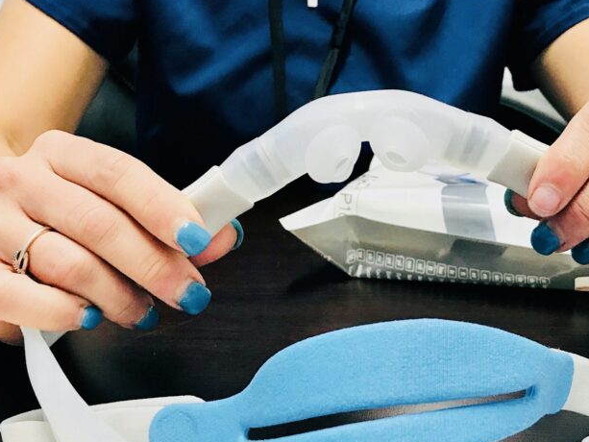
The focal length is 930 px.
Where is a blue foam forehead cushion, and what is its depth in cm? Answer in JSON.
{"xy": [371, 387], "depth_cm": 31.8}
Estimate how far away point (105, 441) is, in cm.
32.6
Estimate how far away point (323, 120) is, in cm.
35.9
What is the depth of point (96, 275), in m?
0.398
